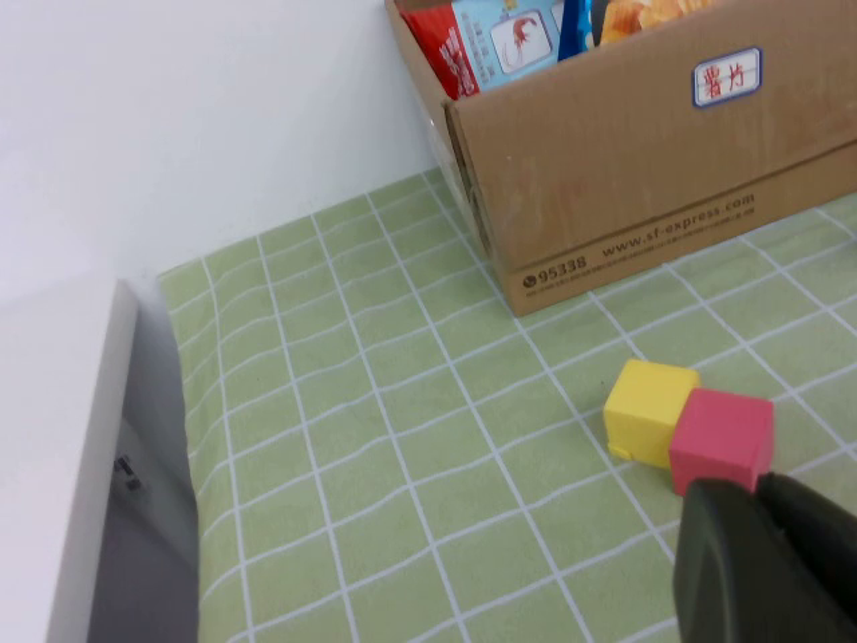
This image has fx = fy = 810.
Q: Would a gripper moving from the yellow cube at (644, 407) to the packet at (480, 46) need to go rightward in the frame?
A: No.
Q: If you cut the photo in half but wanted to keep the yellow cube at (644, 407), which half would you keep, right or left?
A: Right.
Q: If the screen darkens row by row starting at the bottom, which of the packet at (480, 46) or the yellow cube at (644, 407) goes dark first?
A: The yellow cube.
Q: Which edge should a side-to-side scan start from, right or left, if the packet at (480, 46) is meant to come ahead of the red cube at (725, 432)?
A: Left.
